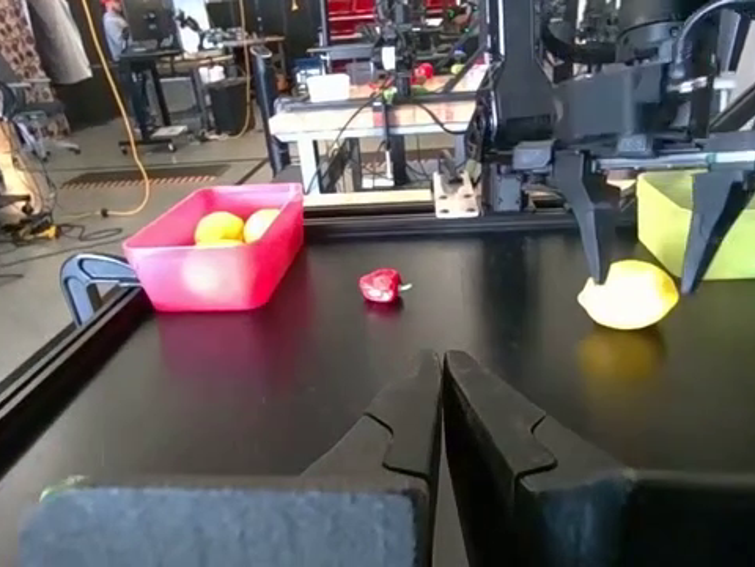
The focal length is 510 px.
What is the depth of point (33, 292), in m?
2.491
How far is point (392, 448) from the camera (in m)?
0.064
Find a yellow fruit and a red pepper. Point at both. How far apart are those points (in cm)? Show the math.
Yellow fruit: at (631, 301), depth ≈ 37.5 cm
Red pepper: at (383, 285), depth ≈ 45.3 cm
Offset in the image plane ≈ 18.6 cm
Depth offset = 45.3 - 37.5 = 7.8 cm
Total distance = √(offset in the image plane² + depth offset²) = √(18.6² + 7.8²) = 20.2 cm
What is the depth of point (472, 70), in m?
1.674
